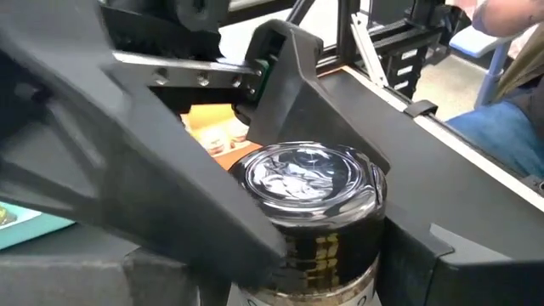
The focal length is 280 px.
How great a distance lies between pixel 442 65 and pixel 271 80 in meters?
2.381

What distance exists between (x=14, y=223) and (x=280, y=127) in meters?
0.395

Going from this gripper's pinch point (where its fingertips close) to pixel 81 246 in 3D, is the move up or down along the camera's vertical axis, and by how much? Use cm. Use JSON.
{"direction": "down", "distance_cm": 10.1}

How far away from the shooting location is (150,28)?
0.101 meters

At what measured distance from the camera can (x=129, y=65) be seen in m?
0.092

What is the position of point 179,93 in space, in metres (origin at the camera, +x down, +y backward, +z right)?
(-0.027, -0.122, -0.042)

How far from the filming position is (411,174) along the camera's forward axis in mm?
382

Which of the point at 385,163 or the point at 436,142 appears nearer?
the point at 385,163

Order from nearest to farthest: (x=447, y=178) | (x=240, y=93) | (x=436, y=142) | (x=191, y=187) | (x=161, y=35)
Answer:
1. (x=191, y=187)
2. (x=161, y=35)
3. (x=240, y=93)
4. (x=447, y=178)
5. (x=436, y=142)

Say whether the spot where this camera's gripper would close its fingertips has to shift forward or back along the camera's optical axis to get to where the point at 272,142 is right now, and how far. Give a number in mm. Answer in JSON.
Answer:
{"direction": "forward", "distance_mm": 29}

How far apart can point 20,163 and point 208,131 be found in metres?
0.336

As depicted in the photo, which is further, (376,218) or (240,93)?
(240,93)

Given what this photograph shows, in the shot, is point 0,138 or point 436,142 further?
point 436,142

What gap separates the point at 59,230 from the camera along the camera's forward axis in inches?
14.97

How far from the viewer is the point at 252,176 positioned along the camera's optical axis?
7.6 centimetres

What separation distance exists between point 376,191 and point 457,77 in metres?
2.305

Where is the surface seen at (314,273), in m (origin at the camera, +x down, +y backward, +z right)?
(0.027, -0.063, 0.009)

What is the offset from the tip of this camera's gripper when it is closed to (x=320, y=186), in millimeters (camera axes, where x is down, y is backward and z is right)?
(-11, 40, 2)

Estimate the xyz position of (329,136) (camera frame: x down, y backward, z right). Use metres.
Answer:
(-0.008, -0.119, 0.024)

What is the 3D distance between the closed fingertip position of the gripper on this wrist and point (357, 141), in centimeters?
3.5

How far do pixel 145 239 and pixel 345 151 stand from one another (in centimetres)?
5.9

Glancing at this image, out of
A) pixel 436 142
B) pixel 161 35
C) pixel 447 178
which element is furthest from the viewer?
pixel 436 142

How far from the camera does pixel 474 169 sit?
1.233 ft

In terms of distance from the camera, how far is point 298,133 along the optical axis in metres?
0.129

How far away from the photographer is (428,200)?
0.351 metres

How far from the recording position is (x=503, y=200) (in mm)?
339

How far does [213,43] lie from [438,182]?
35.9 cm
